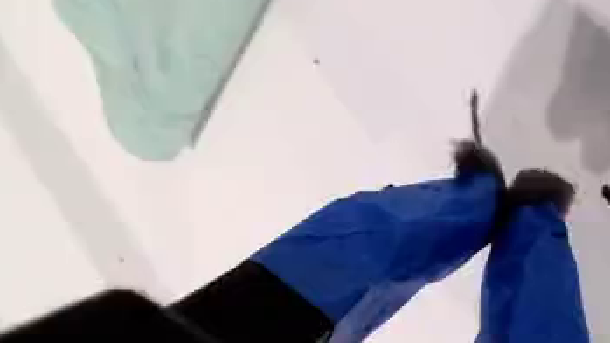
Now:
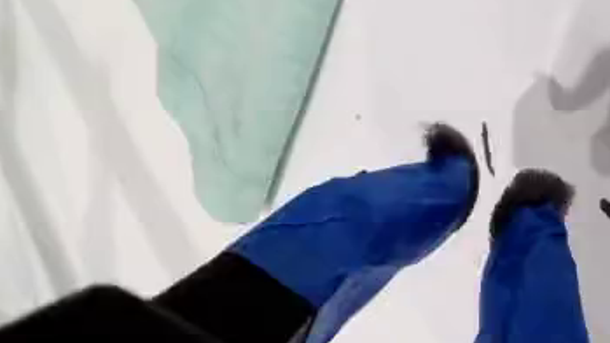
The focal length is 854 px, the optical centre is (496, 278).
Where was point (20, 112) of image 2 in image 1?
out of view
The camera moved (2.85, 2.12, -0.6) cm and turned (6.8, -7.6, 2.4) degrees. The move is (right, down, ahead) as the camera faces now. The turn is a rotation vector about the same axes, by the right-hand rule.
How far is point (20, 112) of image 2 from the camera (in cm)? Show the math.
Match in image 1: out of view, so can't triangulate
Depth ≈ 46.2 cm
